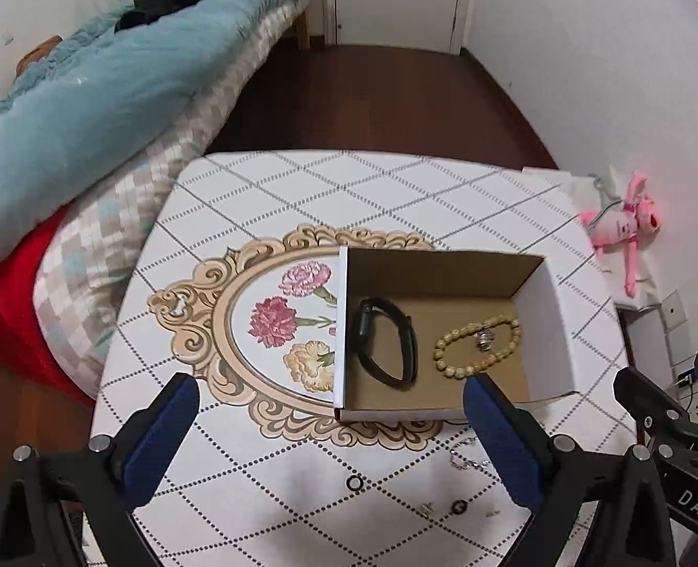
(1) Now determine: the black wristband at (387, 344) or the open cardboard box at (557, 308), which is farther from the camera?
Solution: The black wristband
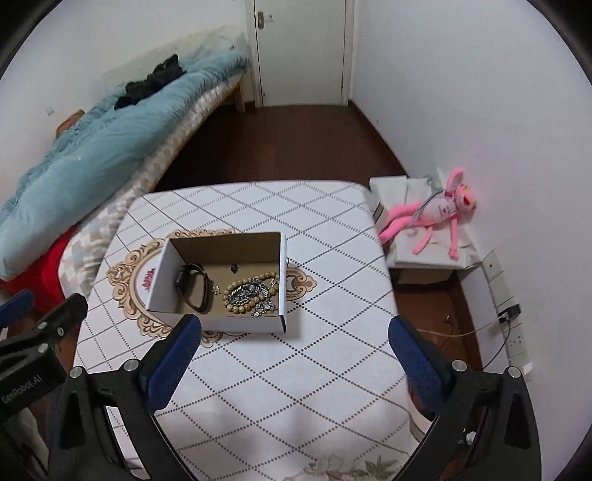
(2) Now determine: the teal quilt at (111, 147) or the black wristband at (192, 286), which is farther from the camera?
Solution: The teal quilt
